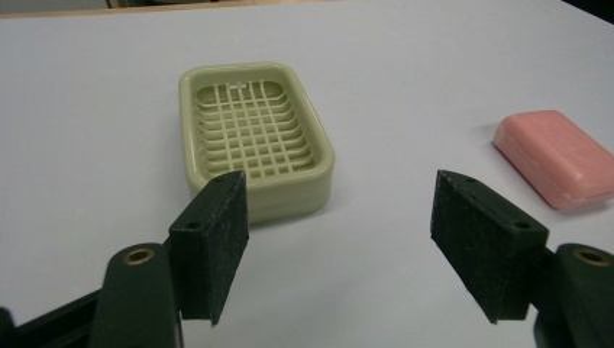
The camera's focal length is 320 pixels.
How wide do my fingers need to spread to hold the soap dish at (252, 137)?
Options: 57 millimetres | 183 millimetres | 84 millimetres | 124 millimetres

84 millimetres

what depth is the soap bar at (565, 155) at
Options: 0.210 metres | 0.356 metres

0.210 metres

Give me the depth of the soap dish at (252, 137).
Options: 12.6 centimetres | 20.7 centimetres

20.7 centimetres

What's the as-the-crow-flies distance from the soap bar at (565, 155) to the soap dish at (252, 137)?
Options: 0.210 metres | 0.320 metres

0.210 metres

